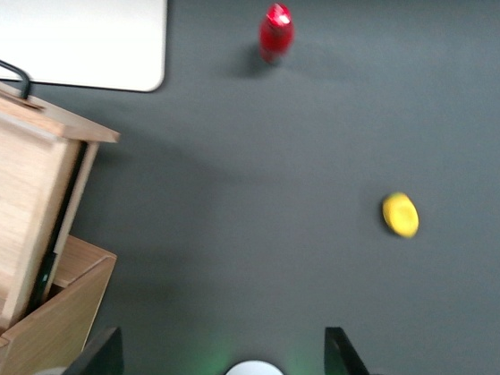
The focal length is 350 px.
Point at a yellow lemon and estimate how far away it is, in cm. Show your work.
Pixel: (399, 210)
Edges: (388, 196), (414, 235)
Span in the image = sqrt((414 - 388)**2 + (235 - 196)**2) = 47 px
Actual span ~ 8.6 cm
Distance from the camera = focal length * actual span / span in the image = 350 * 8.6 / 47 = 64.0 cm
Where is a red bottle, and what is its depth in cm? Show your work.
Pixel: (275, 30)
Edges: (259, 33), (293, 33)
Span in the image = 293 - 259 = 34 px
Actual span ~ 4.8 cm
Distance from the camera = focal length * actual span / span in the image = 350 * 4.8 / 34 = 49.4 cm
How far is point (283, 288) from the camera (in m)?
0.717
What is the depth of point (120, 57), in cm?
62.7
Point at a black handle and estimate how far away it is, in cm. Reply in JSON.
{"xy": [27, 84], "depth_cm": 39.2}
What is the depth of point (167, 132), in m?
0.655
